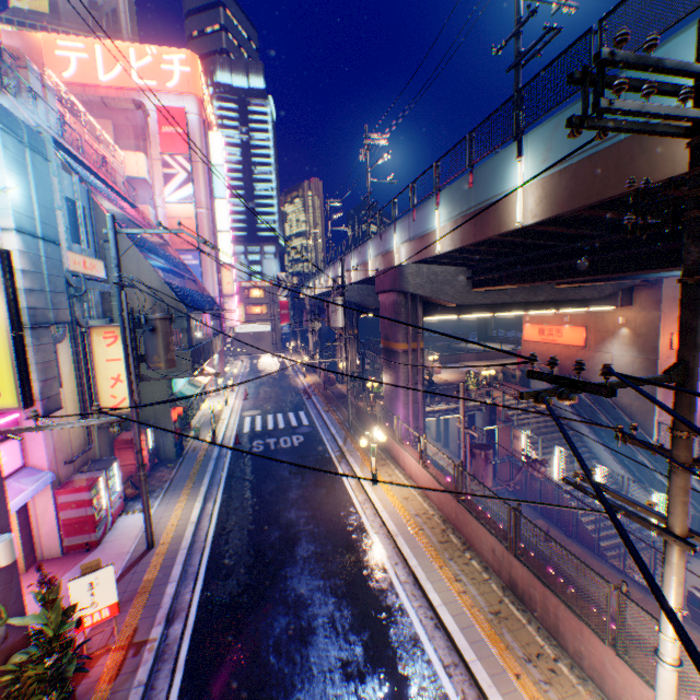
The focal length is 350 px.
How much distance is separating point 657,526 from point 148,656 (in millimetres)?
9683

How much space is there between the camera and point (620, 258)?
1119 centimetres

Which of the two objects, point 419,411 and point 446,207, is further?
point 419,411

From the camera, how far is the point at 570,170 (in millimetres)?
8812

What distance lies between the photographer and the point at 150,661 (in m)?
7.31

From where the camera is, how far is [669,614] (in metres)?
1.45

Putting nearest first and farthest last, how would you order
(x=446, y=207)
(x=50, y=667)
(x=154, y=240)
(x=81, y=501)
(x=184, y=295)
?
(x=50, y=667) < (x=81, y=501) < (x=446, y=207) < (x=184, y=295) < (x=154, y=240)

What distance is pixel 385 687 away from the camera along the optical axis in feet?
22.3

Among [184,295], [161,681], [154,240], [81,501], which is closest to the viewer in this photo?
[161,681]

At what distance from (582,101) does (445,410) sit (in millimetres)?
23247

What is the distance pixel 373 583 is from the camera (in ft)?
30.7

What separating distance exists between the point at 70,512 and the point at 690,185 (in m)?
15.7

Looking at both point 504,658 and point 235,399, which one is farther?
point 235,399

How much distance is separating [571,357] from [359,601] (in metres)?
27.4

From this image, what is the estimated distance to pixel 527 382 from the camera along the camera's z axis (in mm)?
27625

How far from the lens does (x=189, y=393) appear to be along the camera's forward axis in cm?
1947

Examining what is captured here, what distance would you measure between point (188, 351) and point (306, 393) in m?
14.9

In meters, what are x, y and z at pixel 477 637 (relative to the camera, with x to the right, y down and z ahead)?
(2.73, 6.16, 7.50)

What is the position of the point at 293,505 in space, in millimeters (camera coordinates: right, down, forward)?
(-2135, 5907, 13266)

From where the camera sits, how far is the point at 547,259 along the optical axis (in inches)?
552

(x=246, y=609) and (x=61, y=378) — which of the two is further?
(x=61, y=378)

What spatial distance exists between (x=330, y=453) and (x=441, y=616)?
34.1 ft

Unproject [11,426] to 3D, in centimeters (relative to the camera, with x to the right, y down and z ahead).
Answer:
(-944, 212, 976)
